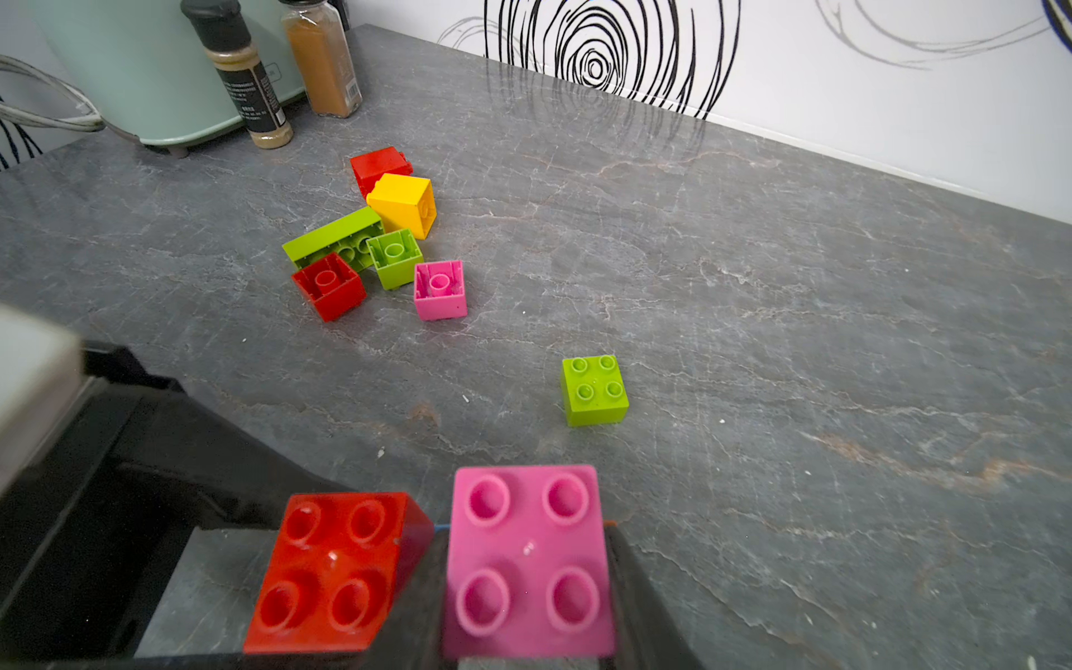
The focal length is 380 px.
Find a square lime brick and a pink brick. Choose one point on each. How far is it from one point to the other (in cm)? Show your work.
Square lime brick: pixel (593, 389), depth ≈ 20.7 cm
Pink brick: pixel (526, 556), depth ≈ 7.2 cm
Difference across the image ≈ 3.9 cm
Depth difference = 20.7 - 7.2 = 13.5 cm
Distance = √(difference across the image² + depth difference²) = √(3.9² + 13.5²) = 14.1 cm
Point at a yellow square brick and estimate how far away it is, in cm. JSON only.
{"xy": [400, 199], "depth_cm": 28.3}
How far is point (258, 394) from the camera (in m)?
0.222
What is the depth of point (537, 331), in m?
0.254
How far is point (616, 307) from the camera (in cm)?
26.7
